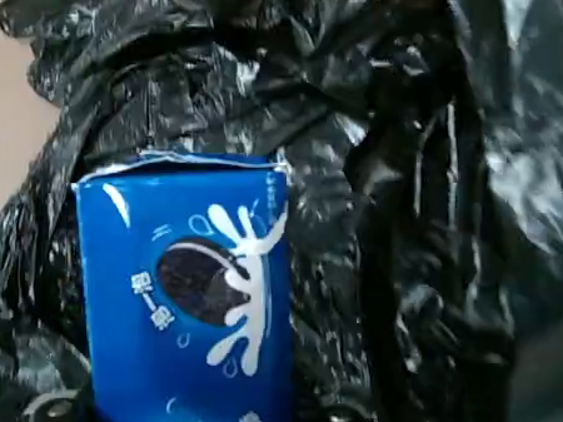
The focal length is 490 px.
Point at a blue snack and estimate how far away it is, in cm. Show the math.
Location: (183, 316)
Edge pixels: (87, 330), (289, 325)
Size in the image = √((289 - 87)² + (330 - 325)²) = 202 px
Real size ≈ 4.4 cm
Depth = focal length × real size / size in the image = 490 × 4.4 / 202 = 10.7 cm
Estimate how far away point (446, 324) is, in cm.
14.7
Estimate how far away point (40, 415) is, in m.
0.105
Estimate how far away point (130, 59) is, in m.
0.273
